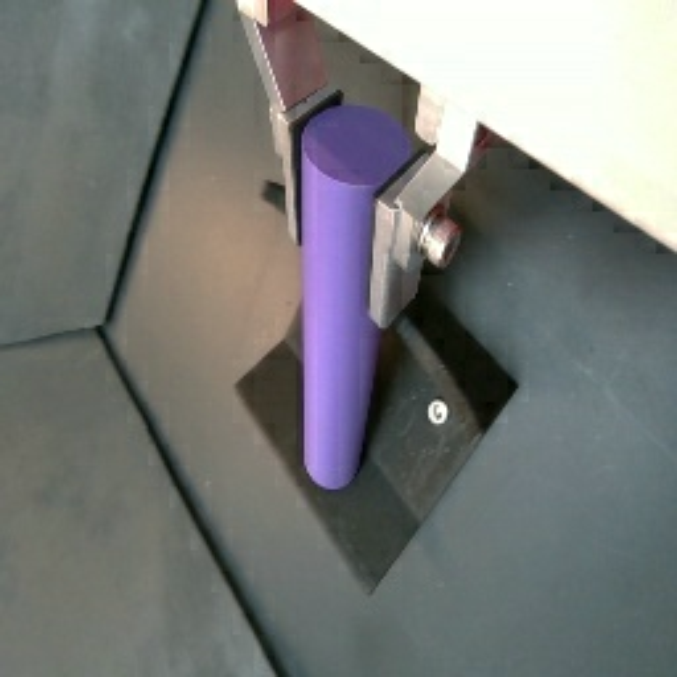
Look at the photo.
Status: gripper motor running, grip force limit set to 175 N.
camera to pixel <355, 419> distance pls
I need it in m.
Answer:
Roughly 0.192 m from the viewpoint.
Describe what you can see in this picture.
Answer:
A two-fingered gripper holds a smooth purple cylinder over a dark, diamond-shaped recess in a dark grey surface.
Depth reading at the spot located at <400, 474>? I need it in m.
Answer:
Around 0.231 m.
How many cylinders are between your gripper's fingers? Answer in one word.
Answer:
One
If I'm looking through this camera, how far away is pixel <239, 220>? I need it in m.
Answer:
Estimated at 0.294 m.
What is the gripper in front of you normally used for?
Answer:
It is normally used for grasping and holding objects.
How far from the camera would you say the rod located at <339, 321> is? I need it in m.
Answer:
Close to 0.148 m.
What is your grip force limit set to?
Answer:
The grip force limit is set to 175 N.
